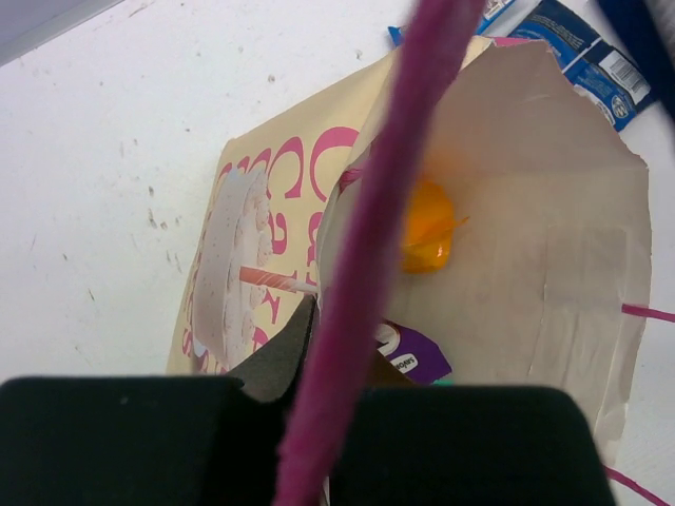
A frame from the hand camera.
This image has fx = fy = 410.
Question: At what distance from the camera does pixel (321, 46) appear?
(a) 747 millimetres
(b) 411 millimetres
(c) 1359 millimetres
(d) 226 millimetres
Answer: b

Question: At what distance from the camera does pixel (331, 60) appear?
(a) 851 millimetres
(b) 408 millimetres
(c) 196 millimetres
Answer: b

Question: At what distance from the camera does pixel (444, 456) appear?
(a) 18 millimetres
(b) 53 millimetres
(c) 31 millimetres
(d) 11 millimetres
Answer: c

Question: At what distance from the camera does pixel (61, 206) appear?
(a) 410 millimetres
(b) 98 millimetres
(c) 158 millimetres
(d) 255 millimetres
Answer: a

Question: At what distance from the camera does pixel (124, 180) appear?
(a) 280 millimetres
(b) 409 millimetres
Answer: b

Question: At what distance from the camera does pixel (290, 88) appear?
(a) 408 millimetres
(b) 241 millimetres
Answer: a

